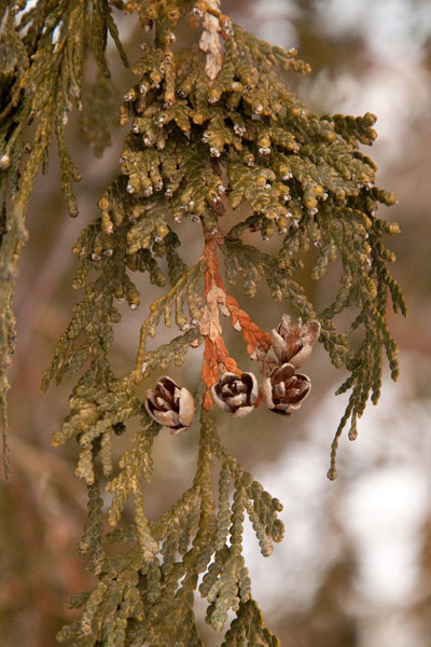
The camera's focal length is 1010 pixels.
Next: overall length of the cluster of cone at (245, 384).
[A] 3.0 cm
[B] 1.4 cm
[C] 6.2 cm
[D] 0.7 cm
Answer: A
Work out how long the reddish-orange branch is.
[A] 6.2 cm
[B] 3.0 cm
Answer: B
